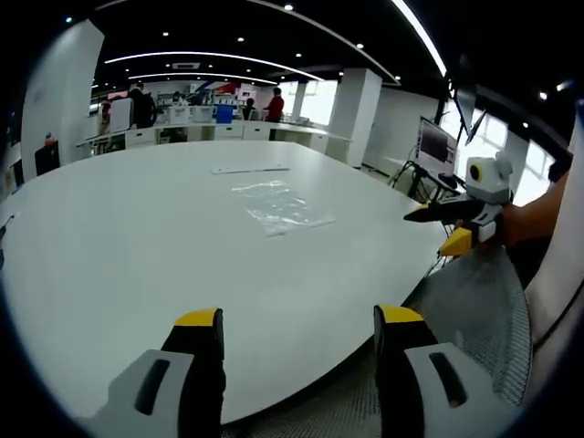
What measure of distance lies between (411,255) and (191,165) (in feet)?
2.355

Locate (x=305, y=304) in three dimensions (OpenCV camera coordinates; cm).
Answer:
(1.0, 10.8, 23.1)

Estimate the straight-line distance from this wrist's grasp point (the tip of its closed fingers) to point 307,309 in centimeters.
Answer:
11.8

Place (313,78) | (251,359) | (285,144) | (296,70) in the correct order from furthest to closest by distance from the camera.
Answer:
(313,78), (296,70), (285,144), (251,359)

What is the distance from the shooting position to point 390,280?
0.964 ft

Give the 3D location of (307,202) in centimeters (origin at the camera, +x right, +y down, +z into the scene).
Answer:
(2.6, -4.6, 49.6)

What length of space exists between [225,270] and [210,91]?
6.885 m

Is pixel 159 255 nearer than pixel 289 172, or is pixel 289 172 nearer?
pixel 159 255

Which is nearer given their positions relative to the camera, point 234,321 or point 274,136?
point 234,321

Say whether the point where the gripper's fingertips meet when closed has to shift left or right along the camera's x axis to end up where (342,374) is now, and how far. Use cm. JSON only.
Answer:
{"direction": "right", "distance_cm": 5.1}

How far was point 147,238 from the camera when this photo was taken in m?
0.256

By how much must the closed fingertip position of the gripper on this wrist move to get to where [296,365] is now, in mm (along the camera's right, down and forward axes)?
(1, 98, 33)

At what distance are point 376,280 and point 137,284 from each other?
1.187ft

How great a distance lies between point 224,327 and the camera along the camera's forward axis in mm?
179

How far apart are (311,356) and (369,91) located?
479.1 centimetres

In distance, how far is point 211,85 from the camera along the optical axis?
511.7 centimetres

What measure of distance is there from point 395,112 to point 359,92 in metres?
1.288

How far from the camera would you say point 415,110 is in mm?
3589

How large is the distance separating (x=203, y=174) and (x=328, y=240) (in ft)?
1.385

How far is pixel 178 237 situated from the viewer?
0.921ft

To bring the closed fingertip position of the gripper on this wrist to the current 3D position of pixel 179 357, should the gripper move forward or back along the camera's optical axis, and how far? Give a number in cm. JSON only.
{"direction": "back", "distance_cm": 7.4}

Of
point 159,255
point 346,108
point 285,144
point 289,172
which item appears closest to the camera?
point 159,255

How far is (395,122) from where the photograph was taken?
406.7 centimetres

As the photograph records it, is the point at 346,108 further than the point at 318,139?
Yes

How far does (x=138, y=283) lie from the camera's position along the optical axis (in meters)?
0.183

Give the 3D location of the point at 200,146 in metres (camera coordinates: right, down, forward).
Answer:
(-0.501, -0.377, 0.856)

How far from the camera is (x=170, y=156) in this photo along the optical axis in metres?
0.653
